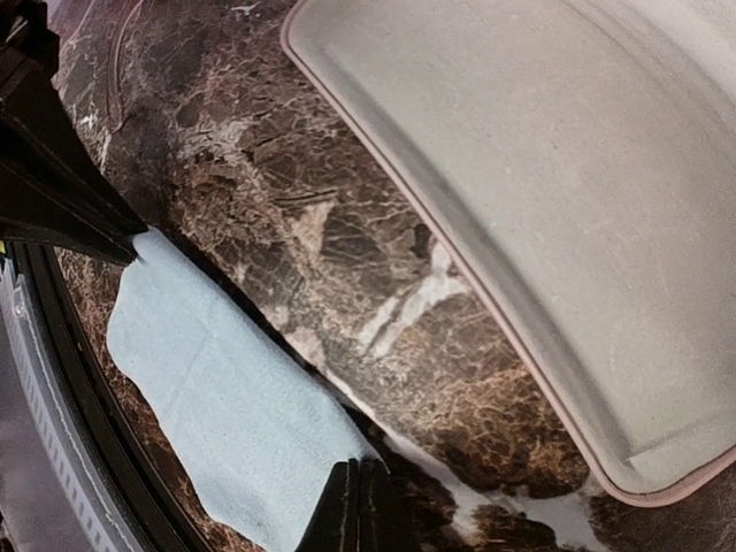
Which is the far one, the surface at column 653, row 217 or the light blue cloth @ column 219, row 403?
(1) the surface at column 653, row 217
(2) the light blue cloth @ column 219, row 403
(2)
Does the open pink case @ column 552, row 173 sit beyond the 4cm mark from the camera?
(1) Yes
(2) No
(1)
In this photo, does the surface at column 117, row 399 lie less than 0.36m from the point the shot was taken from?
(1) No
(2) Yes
(2)
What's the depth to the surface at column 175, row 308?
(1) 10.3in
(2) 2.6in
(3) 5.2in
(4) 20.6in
(3)
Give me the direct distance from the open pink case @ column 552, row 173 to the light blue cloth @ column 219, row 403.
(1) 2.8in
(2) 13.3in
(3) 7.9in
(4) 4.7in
(4)
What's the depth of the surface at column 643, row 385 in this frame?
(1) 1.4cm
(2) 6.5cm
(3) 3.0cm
(2)
